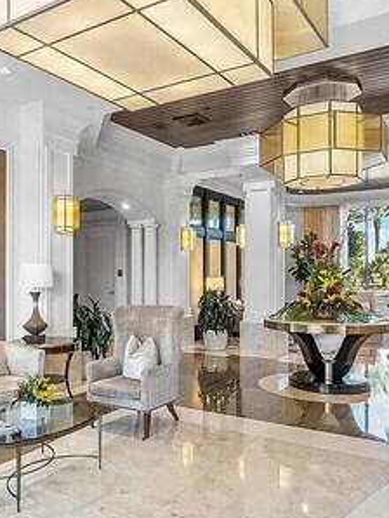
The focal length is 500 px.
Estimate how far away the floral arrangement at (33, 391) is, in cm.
332.8
